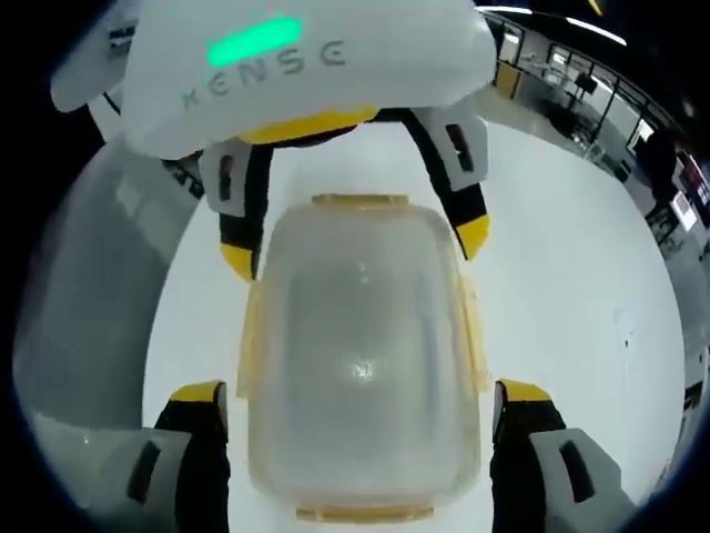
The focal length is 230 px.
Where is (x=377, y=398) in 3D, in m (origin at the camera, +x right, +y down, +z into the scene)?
(0.013, 0.089, 0.150)

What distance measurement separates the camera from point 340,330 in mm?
175

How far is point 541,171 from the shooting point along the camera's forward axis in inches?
12.17

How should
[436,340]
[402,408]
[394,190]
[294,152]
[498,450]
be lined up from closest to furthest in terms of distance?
[498,450]
[402,408]
[436,340]
[394,190]
[294,152]

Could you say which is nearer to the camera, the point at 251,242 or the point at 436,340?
the point at 251,242

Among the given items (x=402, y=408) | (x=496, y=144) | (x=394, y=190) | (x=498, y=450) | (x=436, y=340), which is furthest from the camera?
(x=496, y=144)

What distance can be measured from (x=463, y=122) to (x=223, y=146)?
0.101 m

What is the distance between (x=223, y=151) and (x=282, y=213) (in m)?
0.157

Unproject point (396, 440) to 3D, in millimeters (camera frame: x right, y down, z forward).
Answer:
(27, 118, 135)

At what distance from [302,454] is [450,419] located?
0.112 m

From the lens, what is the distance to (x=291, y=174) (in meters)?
0.270

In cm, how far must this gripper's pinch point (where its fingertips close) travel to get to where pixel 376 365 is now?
3.6

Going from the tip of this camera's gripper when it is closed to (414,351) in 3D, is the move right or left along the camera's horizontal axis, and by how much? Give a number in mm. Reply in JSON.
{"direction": "right", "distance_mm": 30}

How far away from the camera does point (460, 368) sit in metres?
0.161

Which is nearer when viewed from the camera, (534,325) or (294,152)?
(534,325)

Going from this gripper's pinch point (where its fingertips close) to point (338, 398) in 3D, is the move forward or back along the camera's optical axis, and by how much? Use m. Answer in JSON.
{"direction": "forward", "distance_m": 0.020}

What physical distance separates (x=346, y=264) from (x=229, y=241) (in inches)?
4.08

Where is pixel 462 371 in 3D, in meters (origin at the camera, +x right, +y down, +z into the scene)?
(0.080, 0.077, 0.160)

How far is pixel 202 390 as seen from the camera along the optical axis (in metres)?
0.077

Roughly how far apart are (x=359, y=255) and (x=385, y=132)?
0.801 ft

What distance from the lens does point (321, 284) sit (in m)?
0.193

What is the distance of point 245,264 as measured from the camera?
0.137m

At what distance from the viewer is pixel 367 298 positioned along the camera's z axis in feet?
0.614

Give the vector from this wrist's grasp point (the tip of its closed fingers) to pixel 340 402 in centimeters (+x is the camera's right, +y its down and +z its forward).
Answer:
(-2.4, 3.4, 1.6)

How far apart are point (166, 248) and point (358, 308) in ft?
0.829

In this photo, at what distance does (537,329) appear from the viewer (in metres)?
0.174

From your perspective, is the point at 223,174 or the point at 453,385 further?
the point at 453,385
